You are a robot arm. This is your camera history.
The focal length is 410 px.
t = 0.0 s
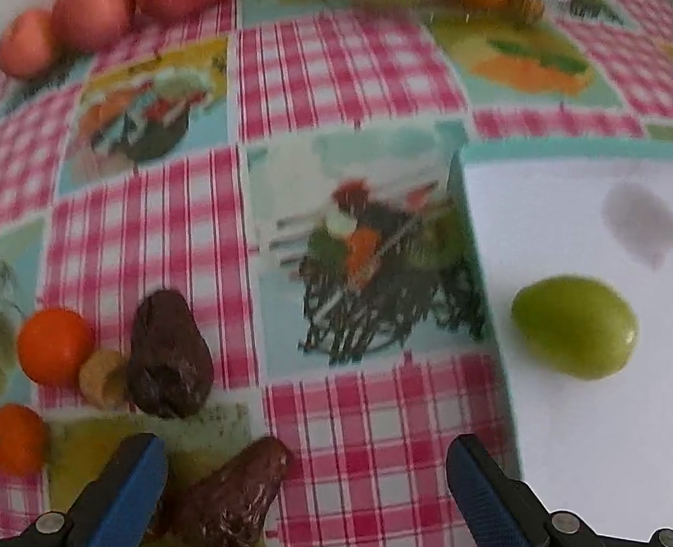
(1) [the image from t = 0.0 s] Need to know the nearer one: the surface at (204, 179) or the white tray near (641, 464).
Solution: The white tray near (641, 464)
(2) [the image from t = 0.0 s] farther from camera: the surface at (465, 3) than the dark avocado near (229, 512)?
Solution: Yes
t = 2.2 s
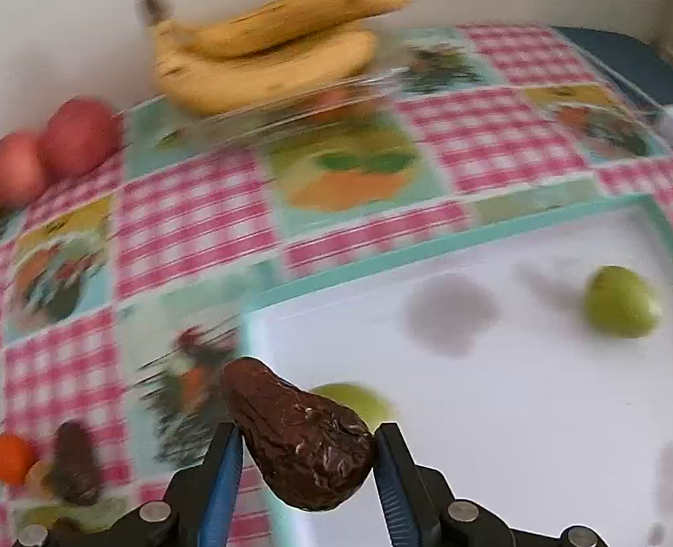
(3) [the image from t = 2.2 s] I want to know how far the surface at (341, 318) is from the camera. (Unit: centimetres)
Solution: 24 cm
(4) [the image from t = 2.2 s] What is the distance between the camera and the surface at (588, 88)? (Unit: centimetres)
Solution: 34 cm
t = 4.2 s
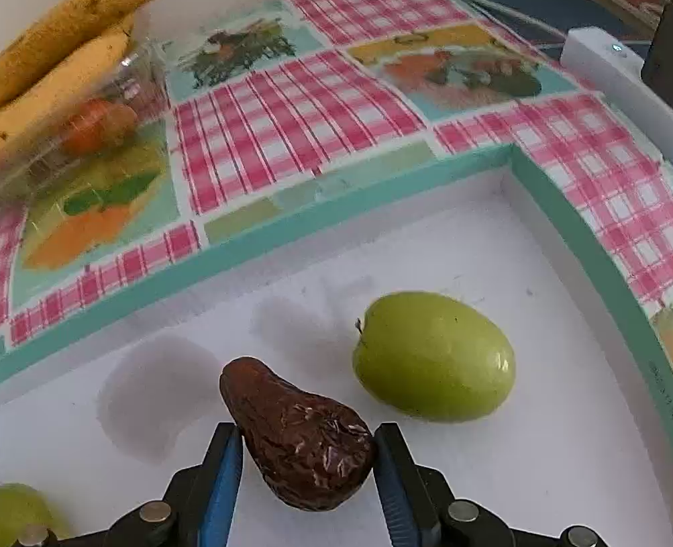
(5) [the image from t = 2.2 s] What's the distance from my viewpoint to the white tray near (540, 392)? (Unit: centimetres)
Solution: 20 cm
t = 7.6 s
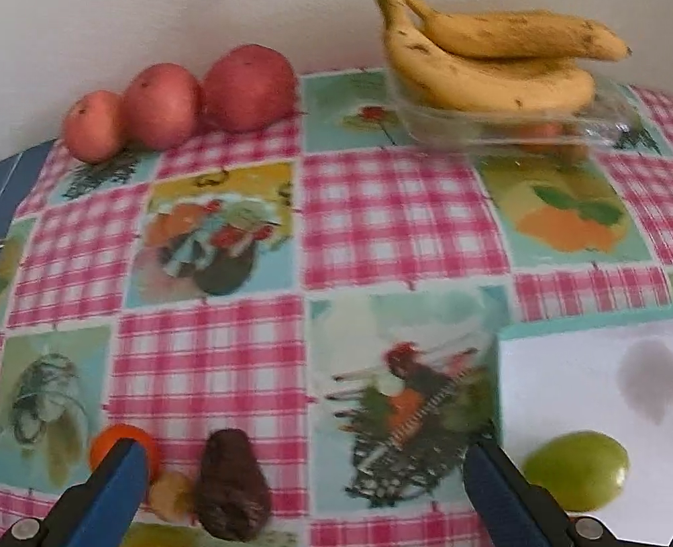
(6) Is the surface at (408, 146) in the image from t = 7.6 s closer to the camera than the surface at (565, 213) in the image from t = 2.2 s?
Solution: No
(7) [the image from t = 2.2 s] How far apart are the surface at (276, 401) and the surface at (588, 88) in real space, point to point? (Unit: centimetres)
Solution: 43 cm
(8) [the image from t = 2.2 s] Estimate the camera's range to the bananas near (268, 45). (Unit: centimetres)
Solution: 29 cm
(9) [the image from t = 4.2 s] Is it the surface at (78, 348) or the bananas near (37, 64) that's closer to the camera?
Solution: The surface at (78, 348)
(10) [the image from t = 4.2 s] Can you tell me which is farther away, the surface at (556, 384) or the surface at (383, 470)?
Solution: The surface at (556, 384)
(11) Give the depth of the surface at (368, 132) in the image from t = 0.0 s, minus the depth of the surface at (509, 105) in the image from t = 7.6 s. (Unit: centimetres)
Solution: -3 cm
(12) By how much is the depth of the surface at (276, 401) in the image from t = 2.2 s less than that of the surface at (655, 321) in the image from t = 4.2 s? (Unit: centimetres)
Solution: 3 cm
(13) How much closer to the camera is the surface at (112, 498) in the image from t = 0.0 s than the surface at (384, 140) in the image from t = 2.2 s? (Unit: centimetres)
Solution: 24 cm
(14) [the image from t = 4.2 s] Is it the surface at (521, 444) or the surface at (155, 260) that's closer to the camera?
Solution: The surface at (521, 444)
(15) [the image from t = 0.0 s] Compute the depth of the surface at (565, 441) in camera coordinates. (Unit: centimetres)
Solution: 14 cm
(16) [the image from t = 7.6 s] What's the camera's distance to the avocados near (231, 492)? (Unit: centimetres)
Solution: 16 cm
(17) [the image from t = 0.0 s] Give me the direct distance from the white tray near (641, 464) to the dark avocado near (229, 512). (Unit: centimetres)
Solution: 18 cm
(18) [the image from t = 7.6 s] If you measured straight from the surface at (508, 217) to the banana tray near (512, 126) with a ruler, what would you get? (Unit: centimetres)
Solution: 6 cm
